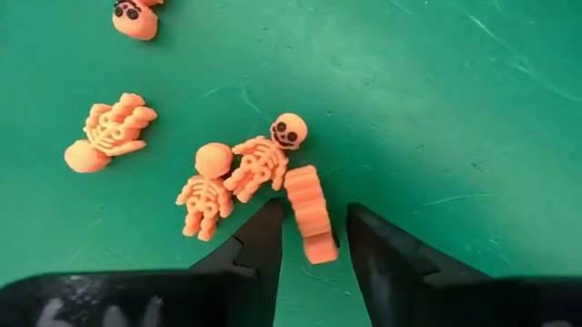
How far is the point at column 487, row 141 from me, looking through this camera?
101 mm
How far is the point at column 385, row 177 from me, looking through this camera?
106 mm
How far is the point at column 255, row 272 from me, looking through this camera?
63 mm
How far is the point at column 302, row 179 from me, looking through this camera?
94 mm
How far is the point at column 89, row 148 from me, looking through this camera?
103 mm
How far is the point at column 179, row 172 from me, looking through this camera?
112 mm
